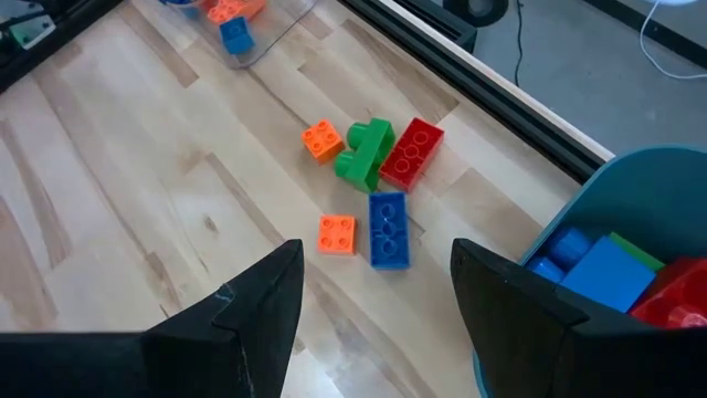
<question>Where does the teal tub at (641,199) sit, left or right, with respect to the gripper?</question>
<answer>right</answer>
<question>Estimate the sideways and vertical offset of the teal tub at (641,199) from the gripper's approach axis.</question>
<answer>0.179 m right, 0.028 m down</answer>
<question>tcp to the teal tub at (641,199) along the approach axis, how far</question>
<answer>0.122 m</answer>
